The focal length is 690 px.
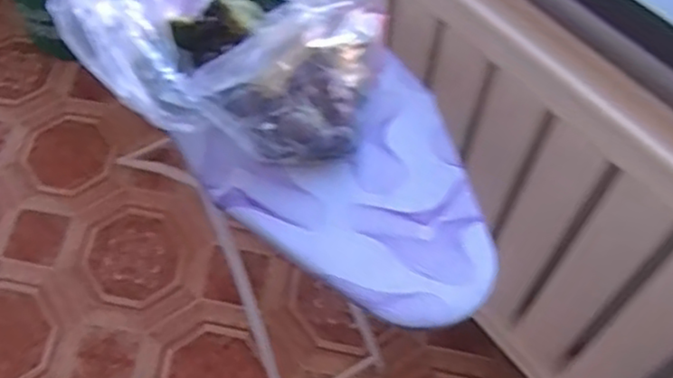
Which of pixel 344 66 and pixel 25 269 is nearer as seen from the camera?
pixel 344 66

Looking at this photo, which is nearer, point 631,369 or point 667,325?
point 667,325

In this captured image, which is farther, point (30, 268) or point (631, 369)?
point (30, 268)

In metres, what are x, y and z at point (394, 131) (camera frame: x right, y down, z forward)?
(0.065, -0.066, 0.813)

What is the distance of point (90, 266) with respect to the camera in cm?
142.2

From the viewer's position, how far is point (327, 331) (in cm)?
136.2

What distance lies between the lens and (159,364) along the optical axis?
4.324ft

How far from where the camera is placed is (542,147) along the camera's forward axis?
2.945 ft

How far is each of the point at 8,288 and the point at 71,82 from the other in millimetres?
565

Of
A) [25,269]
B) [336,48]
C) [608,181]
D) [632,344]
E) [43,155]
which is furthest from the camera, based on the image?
[43,155]

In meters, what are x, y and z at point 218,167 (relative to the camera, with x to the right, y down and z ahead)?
(-0.134, -0.023, 0.762)

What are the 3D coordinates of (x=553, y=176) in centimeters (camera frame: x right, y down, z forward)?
(27.2, -1.4, 91.1)

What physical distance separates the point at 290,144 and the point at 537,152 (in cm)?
34.4

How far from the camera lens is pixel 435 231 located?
2.418ft

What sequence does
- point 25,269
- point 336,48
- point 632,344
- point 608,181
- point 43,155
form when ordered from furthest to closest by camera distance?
point 43,155 > point 25,269 > point 632,344 > point 608,181 > point 336,48

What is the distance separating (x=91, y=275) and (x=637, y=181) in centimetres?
106.2

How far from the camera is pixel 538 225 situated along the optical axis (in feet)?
3.240

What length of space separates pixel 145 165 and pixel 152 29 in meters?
0.871

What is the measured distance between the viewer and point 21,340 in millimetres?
1315

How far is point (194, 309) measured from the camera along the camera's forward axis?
1.381m

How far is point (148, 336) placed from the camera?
1.348 m

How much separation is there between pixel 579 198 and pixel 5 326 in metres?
1.099
